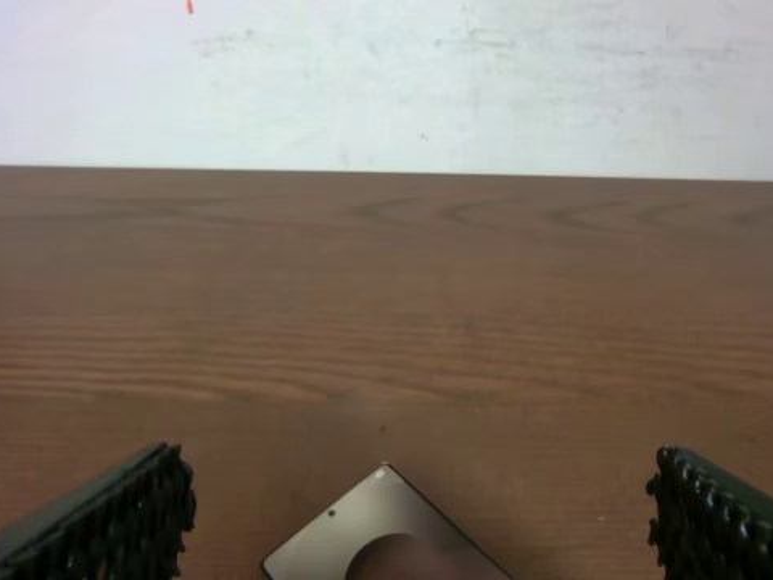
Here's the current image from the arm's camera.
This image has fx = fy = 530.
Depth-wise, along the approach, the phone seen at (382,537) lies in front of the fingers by 9.6 centimeters.
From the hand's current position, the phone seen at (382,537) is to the left.
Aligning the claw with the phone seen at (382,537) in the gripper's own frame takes 2.4 centimeters left and 13.7 centimeters down.
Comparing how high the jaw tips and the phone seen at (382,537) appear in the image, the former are higher.
